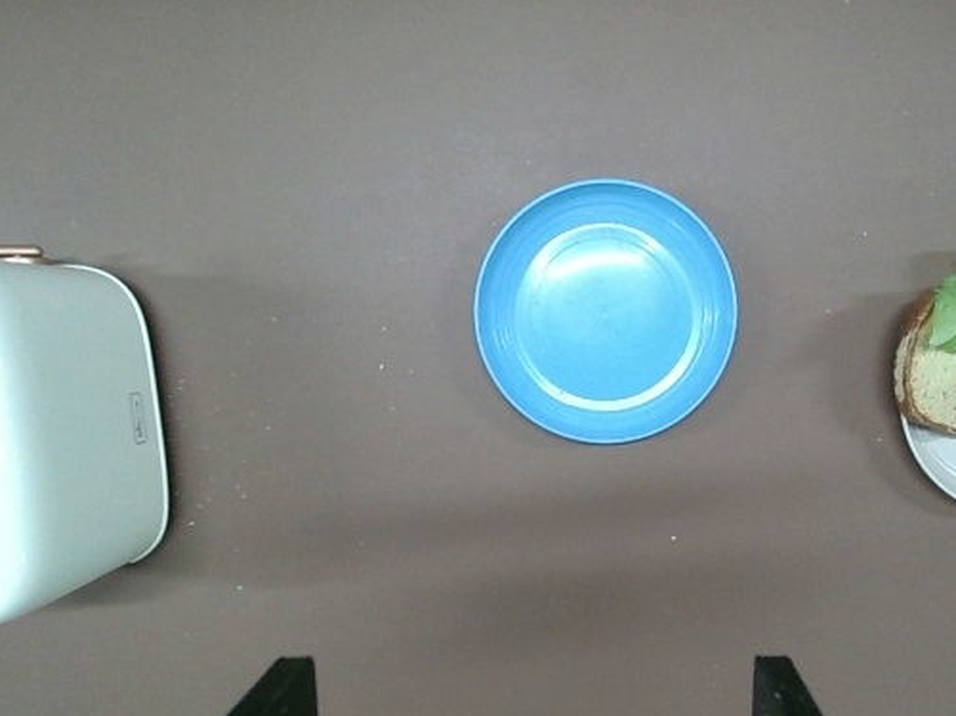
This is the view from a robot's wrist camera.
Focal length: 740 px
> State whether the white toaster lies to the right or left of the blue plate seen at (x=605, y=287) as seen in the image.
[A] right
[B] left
B
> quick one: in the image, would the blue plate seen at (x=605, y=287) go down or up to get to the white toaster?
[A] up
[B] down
B
